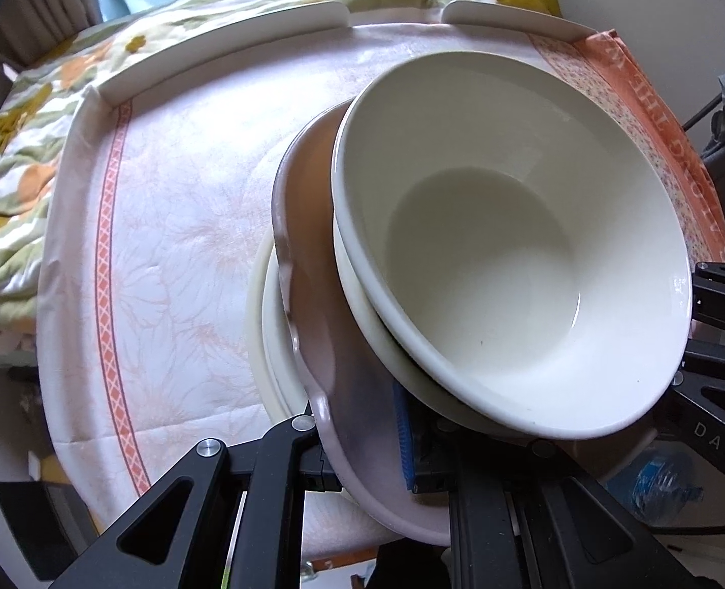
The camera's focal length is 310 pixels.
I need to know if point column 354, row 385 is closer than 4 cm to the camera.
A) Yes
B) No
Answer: B) No
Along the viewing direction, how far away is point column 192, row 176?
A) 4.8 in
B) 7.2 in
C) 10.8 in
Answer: B) 7.2 in
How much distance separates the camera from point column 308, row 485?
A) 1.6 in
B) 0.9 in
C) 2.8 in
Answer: C) 2.8 in
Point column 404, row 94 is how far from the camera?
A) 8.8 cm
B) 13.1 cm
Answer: A) 8.8 cm
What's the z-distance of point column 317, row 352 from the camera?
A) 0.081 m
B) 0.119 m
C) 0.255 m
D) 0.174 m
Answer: A) 0.081 m
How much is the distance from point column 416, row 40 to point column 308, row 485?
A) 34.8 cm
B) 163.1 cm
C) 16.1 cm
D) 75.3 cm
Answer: A) 34.8 cm
